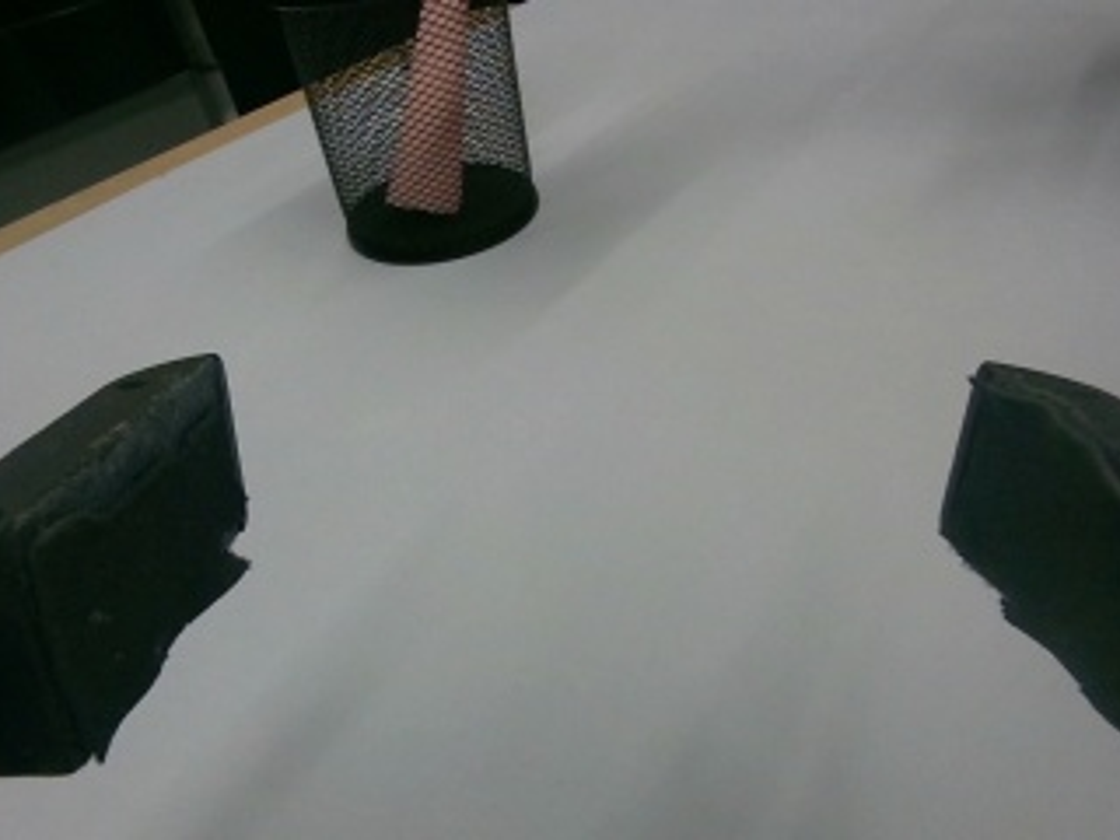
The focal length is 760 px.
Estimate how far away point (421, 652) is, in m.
0.167
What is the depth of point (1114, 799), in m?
0.126
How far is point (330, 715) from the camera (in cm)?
15.9
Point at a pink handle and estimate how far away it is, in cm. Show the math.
Pixel: (432, 106)
Edge pixels: (409, 101), (464, 108)
Apparent span = sqrt((464 - 409)**2 + (108 - 101)**2) = 55 px
Physical span ~ 2.0 cm
Depth = focal length * physical span / apparent span = 760 * 2.0 / 55 = 27.6 cm
